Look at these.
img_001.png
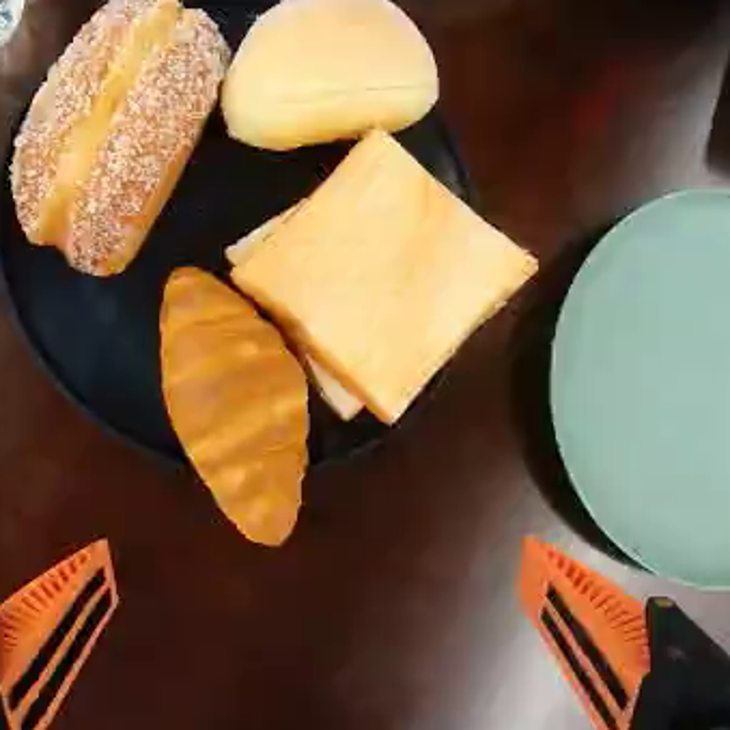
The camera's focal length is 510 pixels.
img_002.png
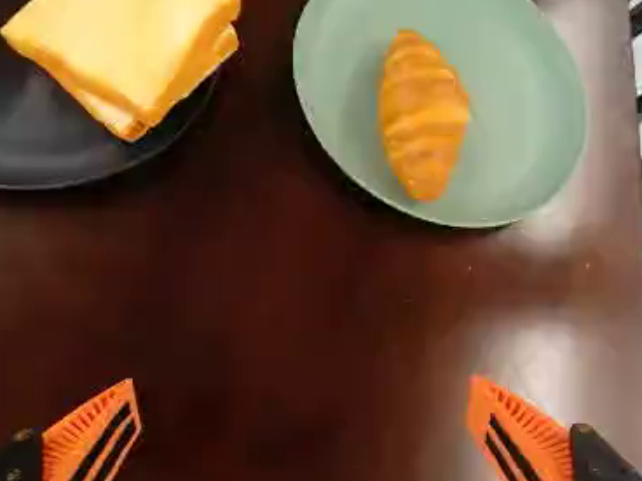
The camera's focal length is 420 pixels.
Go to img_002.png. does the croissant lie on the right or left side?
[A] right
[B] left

A

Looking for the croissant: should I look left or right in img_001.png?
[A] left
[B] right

A

